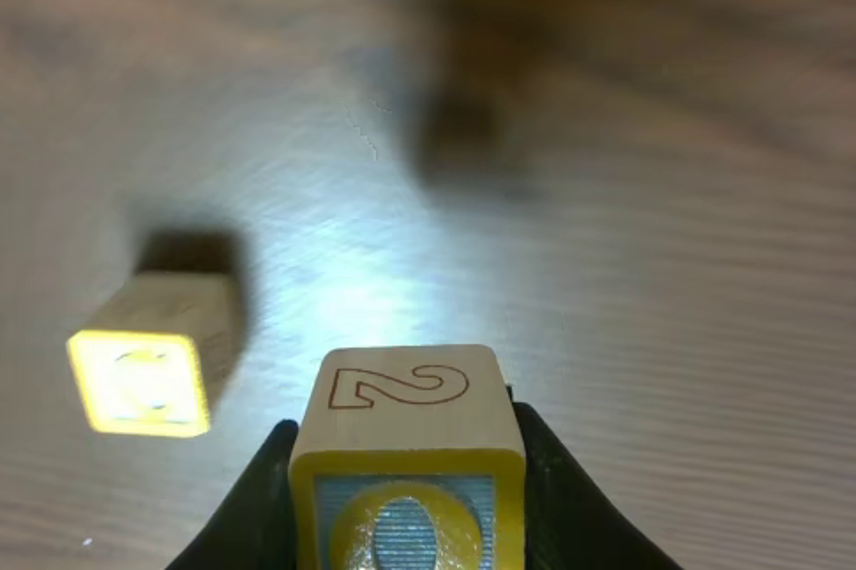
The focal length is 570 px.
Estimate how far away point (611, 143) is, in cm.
13.2
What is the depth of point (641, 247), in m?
0.142
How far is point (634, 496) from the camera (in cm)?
17.6
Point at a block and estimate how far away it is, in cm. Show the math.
Position in the image: (410, 452)
Edges: (292, 457), (523, 457)
Size in pixels = 523 - 292 = 231 px
Physical size ≈ 2.9 cm
Depth = focal length * physical size / size in pixels = 570 * 2.9 / 231 = 7.2 cm
